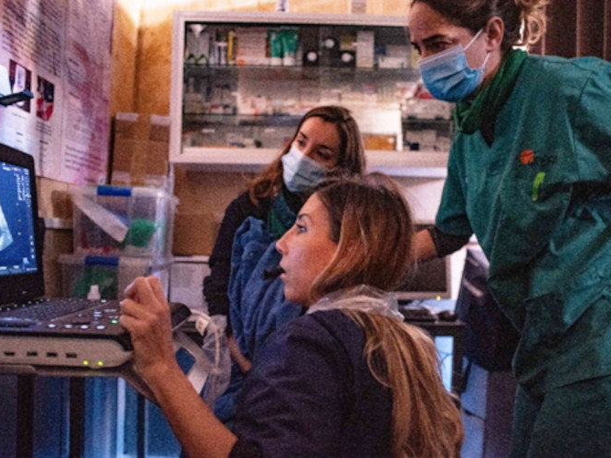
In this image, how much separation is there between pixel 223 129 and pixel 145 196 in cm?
76

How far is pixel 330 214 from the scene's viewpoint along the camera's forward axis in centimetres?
83

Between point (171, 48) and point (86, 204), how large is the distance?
1042 mm

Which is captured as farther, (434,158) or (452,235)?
(434,158)

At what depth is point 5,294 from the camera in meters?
1.04

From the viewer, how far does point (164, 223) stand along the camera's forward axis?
2020 mm

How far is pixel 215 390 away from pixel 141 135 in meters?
1.36

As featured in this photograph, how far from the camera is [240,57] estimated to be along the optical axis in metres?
2.41

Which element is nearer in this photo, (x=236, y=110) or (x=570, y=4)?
(x=570, y=4)

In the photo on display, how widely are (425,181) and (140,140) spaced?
1.33m

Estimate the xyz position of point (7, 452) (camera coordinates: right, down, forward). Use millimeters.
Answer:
(-649, 488, 1138)

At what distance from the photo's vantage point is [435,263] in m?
2.09

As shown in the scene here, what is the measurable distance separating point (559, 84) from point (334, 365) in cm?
72

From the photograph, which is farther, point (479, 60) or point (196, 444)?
point (479, 60)

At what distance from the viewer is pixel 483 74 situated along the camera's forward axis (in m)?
1.10

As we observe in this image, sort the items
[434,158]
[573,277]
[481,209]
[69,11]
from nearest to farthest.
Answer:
[573,277], [481,209], [69,11], [434,158]

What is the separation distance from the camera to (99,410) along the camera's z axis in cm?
173

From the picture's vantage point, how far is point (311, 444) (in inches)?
22.7

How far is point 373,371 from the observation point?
64 cm

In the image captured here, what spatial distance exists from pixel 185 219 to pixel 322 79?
952 millimetres

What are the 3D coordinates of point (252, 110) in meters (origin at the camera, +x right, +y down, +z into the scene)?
(-0.25, -0.57, 2.45)

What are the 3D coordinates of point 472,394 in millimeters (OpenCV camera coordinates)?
(682, 676, 2051)

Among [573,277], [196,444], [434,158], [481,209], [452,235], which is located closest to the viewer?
[196,444]
